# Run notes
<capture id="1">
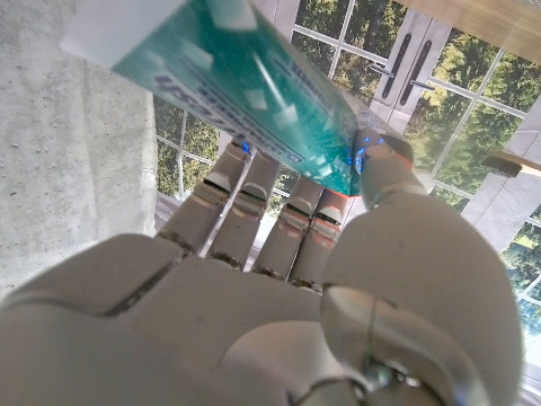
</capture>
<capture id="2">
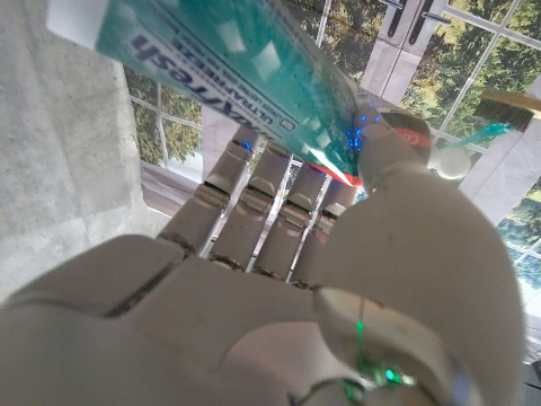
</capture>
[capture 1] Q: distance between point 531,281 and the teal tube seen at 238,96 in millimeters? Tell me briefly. It comes to 953 millimeters.
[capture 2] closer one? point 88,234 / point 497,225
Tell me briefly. point 497,225
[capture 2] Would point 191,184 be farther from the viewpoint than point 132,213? no
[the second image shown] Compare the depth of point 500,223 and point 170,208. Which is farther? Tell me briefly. Point 170,208, by depth.
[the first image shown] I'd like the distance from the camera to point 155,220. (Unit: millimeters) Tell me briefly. 1048 millimeters.
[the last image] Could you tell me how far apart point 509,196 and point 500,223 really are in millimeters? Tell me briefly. About 81 millimeters, straight-line.
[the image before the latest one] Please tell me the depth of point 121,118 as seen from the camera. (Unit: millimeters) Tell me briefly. Looks like 772 millimeters.
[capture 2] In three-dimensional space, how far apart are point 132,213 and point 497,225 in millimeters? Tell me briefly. Just about 1221 millimeters.
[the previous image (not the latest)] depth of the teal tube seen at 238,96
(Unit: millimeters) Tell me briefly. The camera is 80 millimeters from the teal tube seen at 238,96.
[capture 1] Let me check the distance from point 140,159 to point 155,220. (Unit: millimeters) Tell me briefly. That's roughly 248 millimeters.
